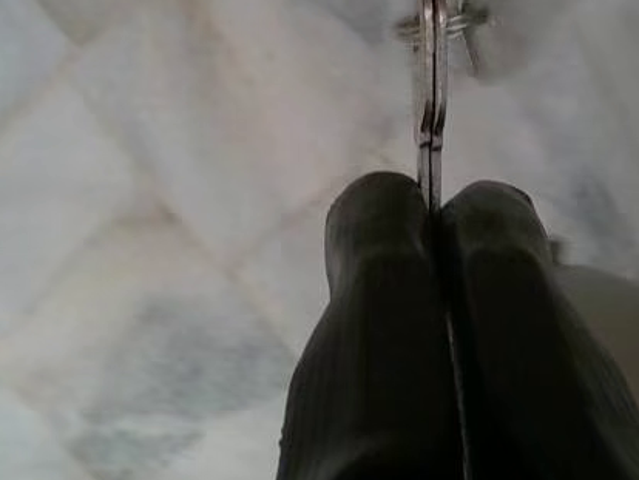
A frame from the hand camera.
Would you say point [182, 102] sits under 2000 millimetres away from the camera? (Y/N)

Y

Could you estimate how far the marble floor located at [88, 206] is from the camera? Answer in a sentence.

The estimated depth of the marble floor located at [88, 206] from the camera is 677 millimetres.

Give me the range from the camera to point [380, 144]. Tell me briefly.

The depth of point [380, 144] is 623 millimetres.

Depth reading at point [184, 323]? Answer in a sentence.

The distance from the camera to point [184, 323] comes out to 674 millimetres.

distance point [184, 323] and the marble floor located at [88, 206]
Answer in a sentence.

The marble floor located at [88, 206] lies at a distance from point [184, 323] of about 158 millimetres.

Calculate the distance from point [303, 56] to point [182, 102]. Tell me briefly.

The straight-line distance between point [303, 56] and point [182, 102] is 133 millimetres.

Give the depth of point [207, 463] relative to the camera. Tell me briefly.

Point [207, 463] sits 688 millimetres from the camera.

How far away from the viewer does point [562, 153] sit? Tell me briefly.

Point [562, 153] lies at roughly 601 millimetres from the camera.

